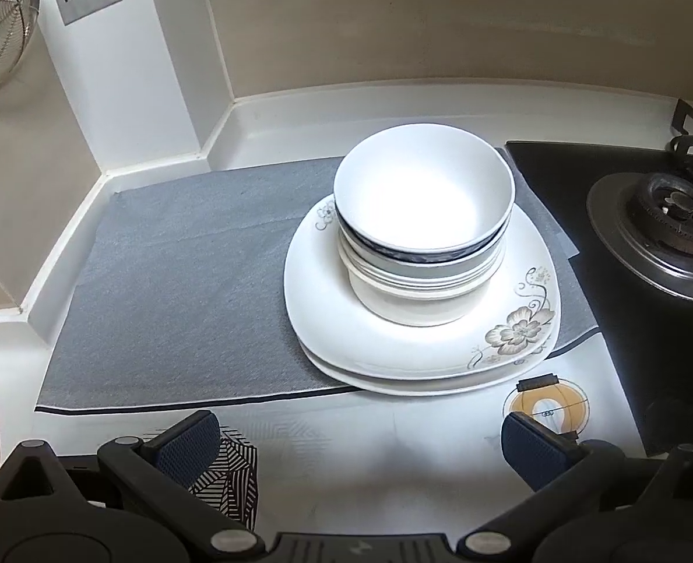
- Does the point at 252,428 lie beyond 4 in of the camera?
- yes
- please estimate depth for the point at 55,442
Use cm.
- 23.9 cm
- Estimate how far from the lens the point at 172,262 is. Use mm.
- 310 mm
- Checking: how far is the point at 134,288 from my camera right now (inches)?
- 11.9 in
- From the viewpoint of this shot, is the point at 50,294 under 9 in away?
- no
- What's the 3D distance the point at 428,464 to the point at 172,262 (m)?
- 0.224 m
